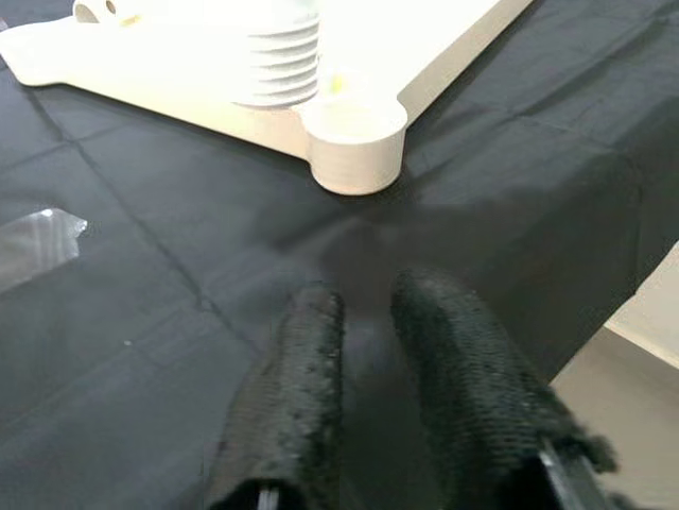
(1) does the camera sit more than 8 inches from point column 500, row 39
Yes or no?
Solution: yes
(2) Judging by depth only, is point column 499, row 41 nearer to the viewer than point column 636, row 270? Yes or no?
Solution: no
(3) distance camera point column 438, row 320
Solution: 2.9 inches
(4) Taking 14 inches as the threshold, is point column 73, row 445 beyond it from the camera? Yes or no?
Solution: no
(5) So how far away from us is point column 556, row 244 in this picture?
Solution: 8.8 inches
